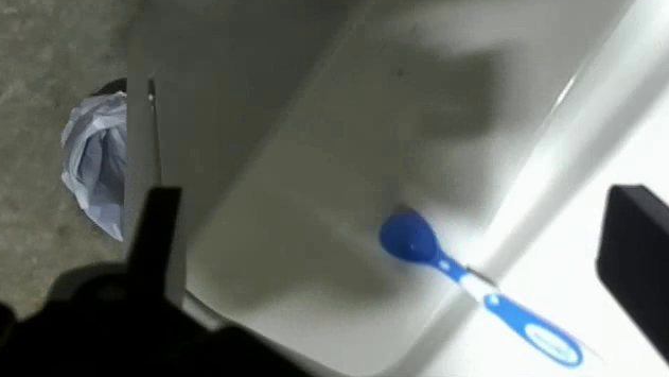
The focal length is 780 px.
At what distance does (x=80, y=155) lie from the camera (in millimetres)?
992

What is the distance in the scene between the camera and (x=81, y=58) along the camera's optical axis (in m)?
1.207

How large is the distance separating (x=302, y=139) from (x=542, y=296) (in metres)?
0.152

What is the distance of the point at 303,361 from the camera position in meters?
0.435

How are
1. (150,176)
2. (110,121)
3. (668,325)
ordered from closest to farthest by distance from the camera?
(668,325) → (150,176) → (110,121)

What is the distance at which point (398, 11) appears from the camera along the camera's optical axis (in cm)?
40.3

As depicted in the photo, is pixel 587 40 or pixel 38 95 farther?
pixel 38 95

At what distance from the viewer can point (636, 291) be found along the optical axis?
15.7 centimetres

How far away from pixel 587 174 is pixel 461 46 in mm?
92

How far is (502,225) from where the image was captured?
42.2 centimetres

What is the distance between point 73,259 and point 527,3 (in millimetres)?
1108

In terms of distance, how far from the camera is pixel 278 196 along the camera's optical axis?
420 millimetres

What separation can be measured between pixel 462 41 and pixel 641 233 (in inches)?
10.30

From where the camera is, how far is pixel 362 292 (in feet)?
1.397

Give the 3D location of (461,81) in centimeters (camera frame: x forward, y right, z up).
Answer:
(40.4, 6.4, 5.5)

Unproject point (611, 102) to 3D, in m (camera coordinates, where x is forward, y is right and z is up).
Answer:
(0.406, 0.138, 0.044)

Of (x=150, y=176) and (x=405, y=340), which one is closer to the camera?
(x=405, y=340)

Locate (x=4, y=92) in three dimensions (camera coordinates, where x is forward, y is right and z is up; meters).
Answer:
(1.197, -0.531, 0.152)

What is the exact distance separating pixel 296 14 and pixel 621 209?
35.2 centimetres

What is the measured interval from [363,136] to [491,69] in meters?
0.073

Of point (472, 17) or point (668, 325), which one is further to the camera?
point (472, 17)

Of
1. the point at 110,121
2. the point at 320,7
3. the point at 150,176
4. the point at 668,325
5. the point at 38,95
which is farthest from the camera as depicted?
the point at 38,95

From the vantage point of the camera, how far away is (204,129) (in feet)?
1.740
